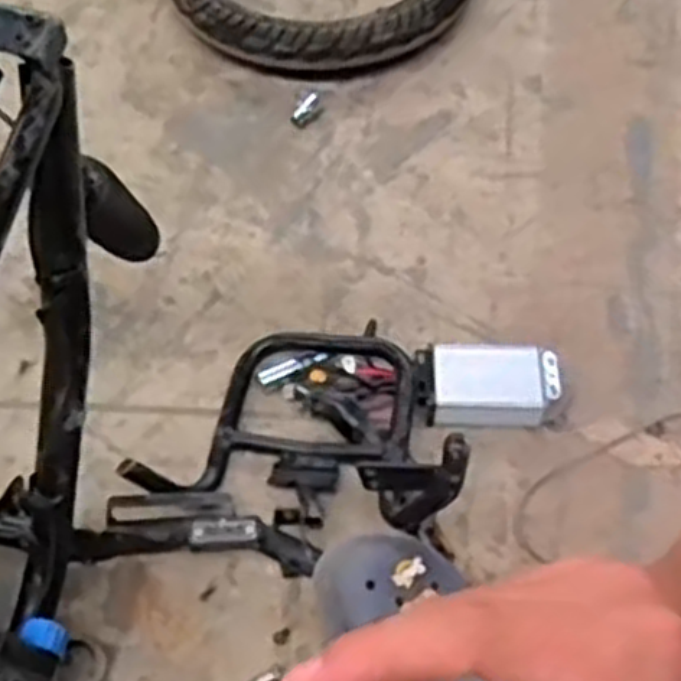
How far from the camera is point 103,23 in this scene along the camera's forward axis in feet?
4.093

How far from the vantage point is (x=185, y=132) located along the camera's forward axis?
3.750 ft

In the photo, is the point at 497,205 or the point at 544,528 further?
the point at 497,205

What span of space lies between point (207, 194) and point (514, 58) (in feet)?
1.312

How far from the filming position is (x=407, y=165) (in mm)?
1123

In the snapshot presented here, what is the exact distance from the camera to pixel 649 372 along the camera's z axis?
3.179 feet

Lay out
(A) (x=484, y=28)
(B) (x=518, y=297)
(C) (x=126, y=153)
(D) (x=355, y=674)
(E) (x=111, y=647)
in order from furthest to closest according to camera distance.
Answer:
1. (A) (x=484, y=28)
2. (C) (x=126, y=153)
3. (B) (x=518, y=297)
4. (E) (x=111, y=647)
5. (D) (x=355, y=674)

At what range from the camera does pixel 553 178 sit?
1.109 metres

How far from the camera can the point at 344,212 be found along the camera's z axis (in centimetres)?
107.3

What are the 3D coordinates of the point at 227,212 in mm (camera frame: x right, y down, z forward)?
(-120, -133, 1083)

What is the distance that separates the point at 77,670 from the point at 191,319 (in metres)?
0.356

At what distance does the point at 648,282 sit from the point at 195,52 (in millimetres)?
581

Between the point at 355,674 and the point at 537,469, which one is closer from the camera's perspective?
the point at 355,674

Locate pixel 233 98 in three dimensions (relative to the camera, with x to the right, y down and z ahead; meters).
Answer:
(-0.122, -0.271, 1.172)

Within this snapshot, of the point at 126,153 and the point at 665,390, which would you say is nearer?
the point at 665,390

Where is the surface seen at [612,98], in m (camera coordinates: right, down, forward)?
(0.303, -0.269, 1.180)

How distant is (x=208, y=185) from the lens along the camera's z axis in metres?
1.105

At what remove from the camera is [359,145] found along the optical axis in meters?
1.134

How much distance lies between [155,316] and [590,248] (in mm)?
442

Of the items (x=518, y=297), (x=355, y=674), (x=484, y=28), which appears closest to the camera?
(x=355, y=674)

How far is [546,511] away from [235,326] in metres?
0.342

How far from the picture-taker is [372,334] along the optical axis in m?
0.965

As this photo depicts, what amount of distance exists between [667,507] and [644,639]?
0.681m
